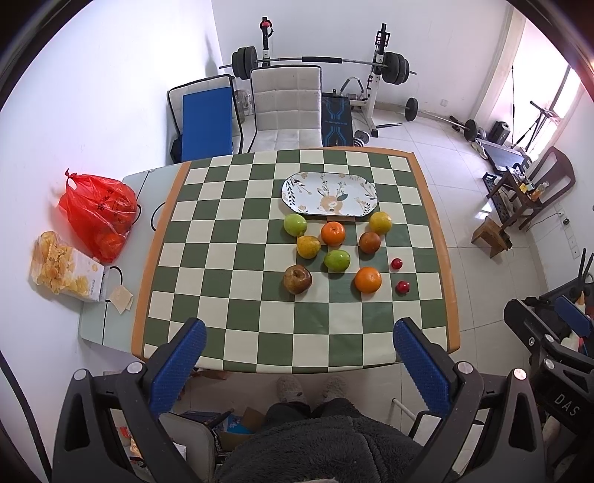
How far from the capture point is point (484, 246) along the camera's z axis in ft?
4.49

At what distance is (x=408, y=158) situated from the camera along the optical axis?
2.400 ft

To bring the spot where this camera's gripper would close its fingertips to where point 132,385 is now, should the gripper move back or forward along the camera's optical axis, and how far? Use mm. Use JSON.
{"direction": "back", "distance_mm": 73}

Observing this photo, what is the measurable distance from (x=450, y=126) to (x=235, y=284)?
3101mm

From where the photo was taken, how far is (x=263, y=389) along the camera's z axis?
3.373ft

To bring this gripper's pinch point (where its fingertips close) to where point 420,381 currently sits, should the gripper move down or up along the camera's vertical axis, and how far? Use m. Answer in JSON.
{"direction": "down", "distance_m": 0.023}

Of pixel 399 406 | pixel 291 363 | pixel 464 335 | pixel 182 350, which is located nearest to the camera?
pixel 182 350

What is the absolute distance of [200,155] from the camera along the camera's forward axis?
1085 mm

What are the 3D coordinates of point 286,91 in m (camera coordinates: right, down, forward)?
(-0.071, -0.907, 1.050)

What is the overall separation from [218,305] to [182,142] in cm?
111.2

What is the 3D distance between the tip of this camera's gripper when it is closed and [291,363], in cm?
39.5

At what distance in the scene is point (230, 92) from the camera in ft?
3.17

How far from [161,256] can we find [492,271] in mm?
2023

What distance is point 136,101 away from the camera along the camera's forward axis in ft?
2.30

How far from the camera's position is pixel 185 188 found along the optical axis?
27.01 inches

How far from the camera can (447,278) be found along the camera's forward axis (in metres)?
0.53

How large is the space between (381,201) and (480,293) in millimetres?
1271

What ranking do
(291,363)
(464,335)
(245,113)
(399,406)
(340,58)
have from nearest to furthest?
(291,363) → (399,406) → (464,335) → (340,58) → (245,113)

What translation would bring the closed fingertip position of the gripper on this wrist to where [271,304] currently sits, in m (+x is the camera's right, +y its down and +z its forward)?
(-0.063, 0.086, 0.391)

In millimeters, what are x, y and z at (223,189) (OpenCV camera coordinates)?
(-237, -198, 673)

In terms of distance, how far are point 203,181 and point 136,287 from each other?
1.336 ft

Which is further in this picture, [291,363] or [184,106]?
[184,106]

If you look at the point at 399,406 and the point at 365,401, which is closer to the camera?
the point at 399,406

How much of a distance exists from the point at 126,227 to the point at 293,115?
1.08 metres

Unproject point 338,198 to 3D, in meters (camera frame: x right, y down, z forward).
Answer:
(0.116, -0.156, 0.640)

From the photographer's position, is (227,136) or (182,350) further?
(227,136)

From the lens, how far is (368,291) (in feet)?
1.66
